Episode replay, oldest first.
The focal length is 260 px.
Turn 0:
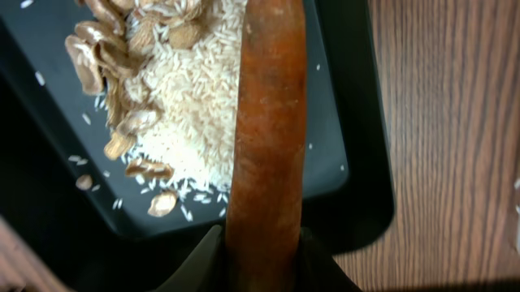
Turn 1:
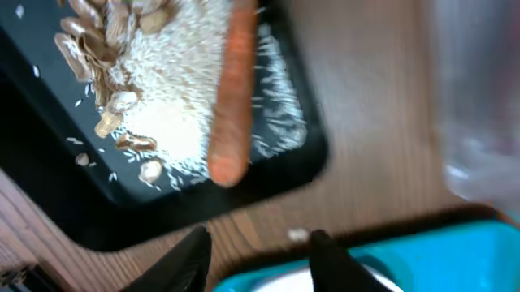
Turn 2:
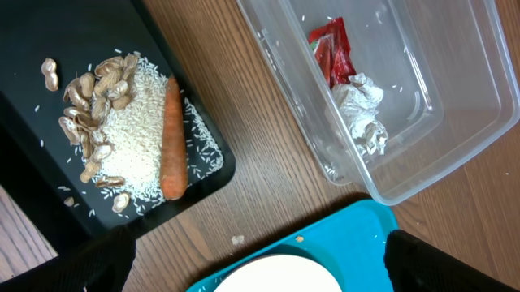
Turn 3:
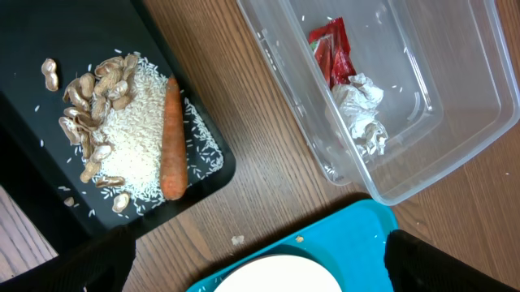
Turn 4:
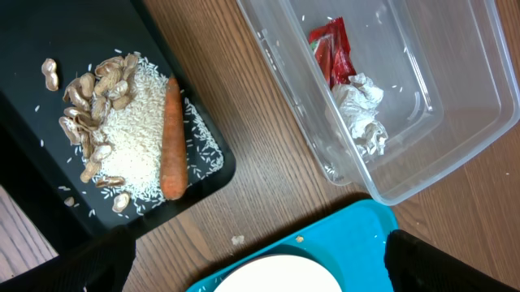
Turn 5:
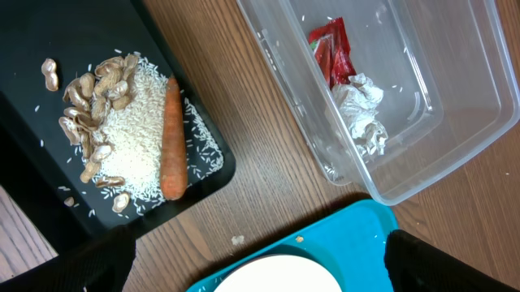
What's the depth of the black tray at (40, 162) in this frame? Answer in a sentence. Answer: The black tray at (40, 162) is at a depth of 26.1 cm.
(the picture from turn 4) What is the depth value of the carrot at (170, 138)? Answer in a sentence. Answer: The distance from the camera to the carrot at (170, 138) is 26.8 cm.
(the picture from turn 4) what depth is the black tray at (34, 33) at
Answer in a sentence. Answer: The black tray at (34, 33) is at a depth of 24.8 cm.
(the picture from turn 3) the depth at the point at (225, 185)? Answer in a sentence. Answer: Looking through the camera, the point at (225, 185) is about 31.1 cm away.
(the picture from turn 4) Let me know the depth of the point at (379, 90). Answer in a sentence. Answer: The point at (379, 90) has a depth from the camera of 28.6 cm.
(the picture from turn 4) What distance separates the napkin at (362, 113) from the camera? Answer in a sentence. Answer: The z-distance from the camera to the napkin at (362, 113) is 25.8 cm.
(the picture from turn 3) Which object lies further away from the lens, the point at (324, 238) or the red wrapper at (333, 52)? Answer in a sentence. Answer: Checking the point at (324, 238) against the red wrapper at (333, 52), the farther from the camera turns out to be the point at (324, 238).
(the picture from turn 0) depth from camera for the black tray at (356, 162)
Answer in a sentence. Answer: The depth of the black tray at (356, 162) is 15.4 cm.
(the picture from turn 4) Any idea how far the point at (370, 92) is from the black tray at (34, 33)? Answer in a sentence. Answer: A straight line from the point at (370, 92) to the black tray at (34, 33) would be 33.8 cm long.
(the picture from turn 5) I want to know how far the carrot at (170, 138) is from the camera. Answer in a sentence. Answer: From where the picture was taken, the carrot at (170, 138) is about 26.8 cm away.
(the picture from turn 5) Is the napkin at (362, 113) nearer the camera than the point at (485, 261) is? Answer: yep
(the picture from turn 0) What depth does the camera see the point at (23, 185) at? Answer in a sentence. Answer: The point at (23, 185) is at a depth of 14.1 cm.
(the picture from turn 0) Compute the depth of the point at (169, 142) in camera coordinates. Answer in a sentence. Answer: From the lens, the point at (169, 142) is about 15.0 cm away.
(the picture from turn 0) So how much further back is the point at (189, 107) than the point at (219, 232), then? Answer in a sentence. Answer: Along the depth axis, the point at (189, 107) lies beyond the point at (219, 232) by 5.2 cm.
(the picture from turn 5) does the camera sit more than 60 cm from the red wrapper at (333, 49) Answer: nope
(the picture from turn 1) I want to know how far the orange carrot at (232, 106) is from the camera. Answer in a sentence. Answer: The distance from the camera to the orange carrot at (232, 106) is 16.4 cm.
